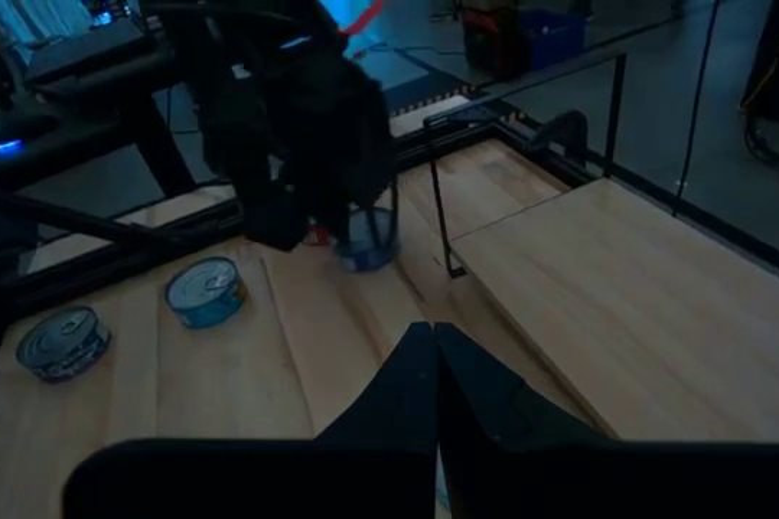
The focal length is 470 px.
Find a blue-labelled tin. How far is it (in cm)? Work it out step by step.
Position in the image: (204, 293)
Edge pixels: (173, 310), (239, 277)
Size in the image = √((239 − 173)² + (310 − 277)²) = 74 px
Real size ≈ 7.8 cm
Depth = focal length × real size / size in the image = 470 × 7.8 / 74 = 49.5 cm
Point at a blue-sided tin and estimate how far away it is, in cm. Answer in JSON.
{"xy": [364, 254], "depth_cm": 52.8}
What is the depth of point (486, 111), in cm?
75.2
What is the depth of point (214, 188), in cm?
77.5
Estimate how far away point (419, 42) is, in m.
3.765
